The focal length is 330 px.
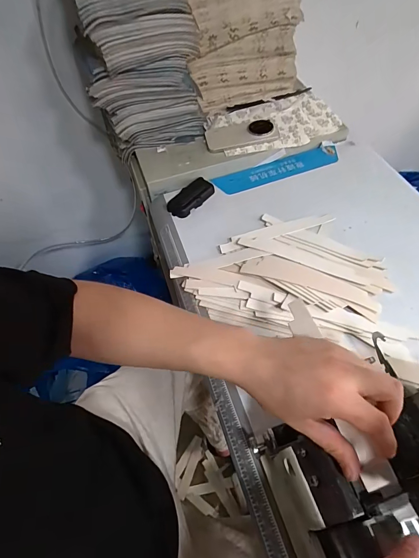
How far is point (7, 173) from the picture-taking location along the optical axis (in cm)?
110.8

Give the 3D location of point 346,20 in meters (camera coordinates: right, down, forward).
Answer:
(0.376, -0.710, 0.912)

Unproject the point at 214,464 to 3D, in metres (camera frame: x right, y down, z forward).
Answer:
(0.017, 0.588, 1.052)

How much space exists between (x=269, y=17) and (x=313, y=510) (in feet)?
2.830

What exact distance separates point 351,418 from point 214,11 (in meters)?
0.763

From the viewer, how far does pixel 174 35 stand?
60.8cm

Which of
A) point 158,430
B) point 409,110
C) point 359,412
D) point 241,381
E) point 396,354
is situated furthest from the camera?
point 409,110

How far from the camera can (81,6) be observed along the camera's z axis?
0.537 meters

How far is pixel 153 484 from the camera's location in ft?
1.499

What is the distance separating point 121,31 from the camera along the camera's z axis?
566mm

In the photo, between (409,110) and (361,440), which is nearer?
(361,440)

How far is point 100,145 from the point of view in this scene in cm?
95.8

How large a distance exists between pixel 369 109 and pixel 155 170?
0.980 m

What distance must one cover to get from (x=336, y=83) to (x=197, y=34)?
0.677 meters

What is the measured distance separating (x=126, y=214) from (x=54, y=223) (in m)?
0.284

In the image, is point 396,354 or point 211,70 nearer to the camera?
point 396,354

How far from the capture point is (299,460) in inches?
12.98

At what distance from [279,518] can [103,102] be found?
745 millimetres

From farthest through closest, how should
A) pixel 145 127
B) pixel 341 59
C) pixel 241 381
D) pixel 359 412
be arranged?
pixel 341 59 → pixel 145 127 → pixel 241 381 → pixel 359 412

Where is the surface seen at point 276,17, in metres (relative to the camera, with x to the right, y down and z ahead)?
(0.140, -0.548, 0.696)

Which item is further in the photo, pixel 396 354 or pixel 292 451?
pixel 396 354

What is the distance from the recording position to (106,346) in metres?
0.350

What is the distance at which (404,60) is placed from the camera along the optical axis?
113.5 centimetres
